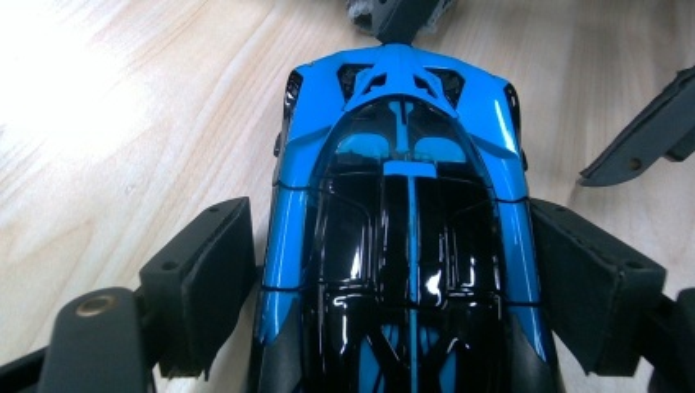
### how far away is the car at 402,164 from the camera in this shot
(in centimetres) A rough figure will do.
7 cm.

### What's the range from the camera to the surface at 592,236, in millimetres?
67 mm.

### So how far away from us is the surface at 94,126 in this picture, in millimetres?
The surface at 94,126 sits about 125 mm away.

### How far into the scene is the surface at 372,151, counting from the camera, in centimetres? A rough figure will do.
Estimated at 8 cm.

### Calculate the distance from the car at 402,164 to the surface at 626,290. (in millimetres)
44 mm or so.

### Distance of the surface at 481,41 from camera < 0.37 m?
Yes.

